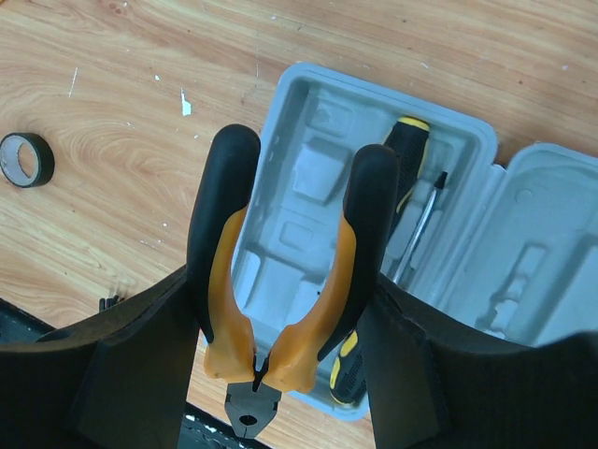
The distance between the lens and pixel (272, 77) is 225 millimeters.
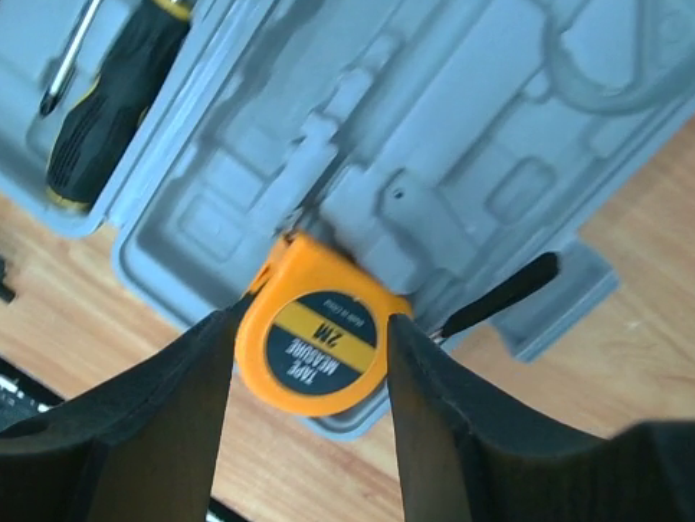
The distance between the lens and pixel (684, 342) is 210 millimeters.
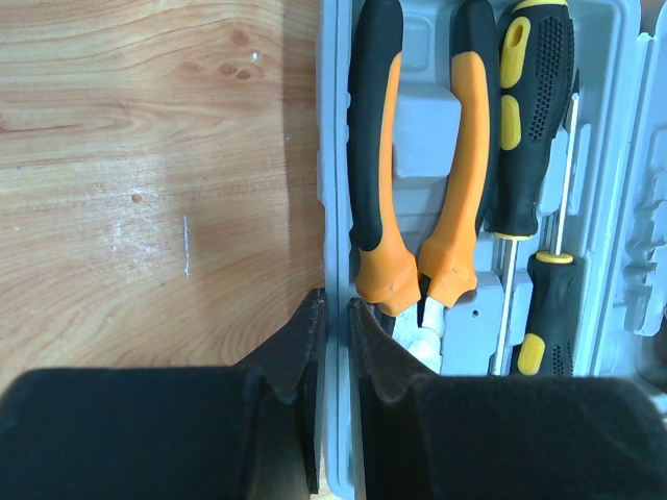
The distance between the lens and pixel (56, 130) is 125 millimeters.
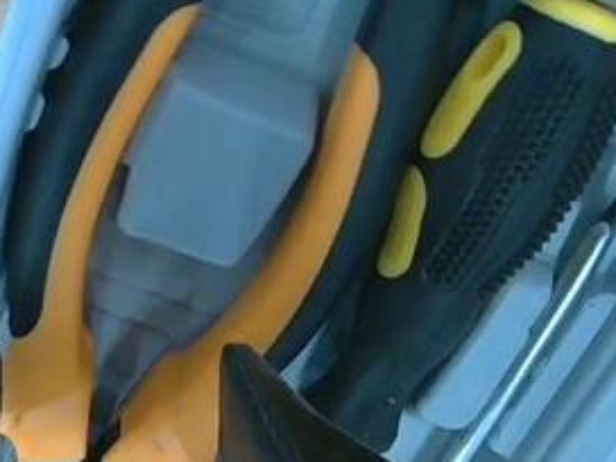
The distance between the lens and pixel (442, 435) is 173 millimeters.
